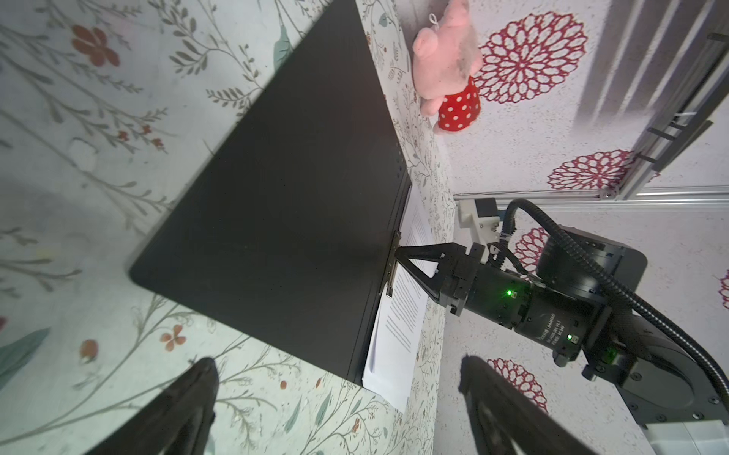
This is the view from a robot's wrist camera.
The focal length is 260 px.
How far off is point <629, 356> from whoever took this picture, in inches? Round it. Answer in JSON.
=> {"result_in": 9}
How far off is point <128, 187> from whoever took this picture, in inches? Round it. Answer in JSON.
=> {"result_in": 5}
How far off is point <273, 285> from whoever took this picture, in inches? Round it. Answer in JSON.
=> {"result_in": 7}
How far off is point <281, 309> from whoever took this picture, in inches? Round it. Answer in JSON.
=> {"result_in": 8}
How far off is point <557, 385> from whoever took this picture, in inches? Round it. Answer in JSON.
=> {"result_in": 25}
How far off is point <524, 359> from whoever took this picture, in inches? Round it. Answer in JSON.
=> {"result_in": 27}
